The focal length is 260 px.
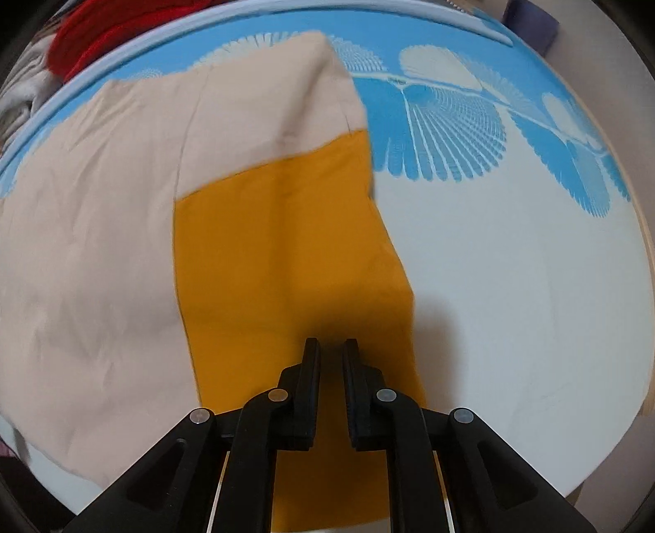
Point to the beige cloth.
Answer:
(88, 255)

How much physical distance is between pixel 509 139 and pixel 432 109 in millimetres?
113

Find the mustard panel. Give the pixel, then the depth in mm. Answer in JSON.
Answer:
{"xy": [286, 255], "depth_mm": 148}

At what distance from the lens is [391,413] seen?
0.225 feet

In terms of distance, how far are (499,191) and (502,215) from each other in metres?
0.03

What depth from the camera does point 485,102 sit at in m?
0.24

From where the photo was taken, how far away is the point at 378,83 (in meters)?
0.23

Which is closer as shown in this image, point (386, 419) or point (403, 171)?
point (386, 419)

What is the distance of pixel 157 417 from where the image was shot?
0.427 feet

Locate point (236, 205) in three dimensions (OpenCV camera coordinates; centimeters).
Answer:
(-6.0, -4.0, 15.8)

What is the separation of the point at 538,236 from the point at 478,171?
9.6cm

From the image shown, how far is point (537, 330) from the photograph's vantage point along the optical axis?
0.17 meters

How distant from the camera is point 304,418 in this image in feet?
0.23

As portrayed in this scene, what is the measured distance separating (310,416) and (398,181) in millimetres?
183

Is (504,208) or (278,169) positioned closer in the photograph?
(278,169)

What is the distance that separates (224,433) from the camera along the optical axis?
0.06 meters

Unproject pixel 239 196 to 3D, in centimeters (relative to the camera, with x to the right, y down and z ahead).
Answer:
(-5.9, -4.7, 16.0)

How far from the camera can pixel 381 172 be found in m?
0.20

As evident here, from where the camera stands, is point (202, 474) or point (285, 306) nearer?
point (202, 474)
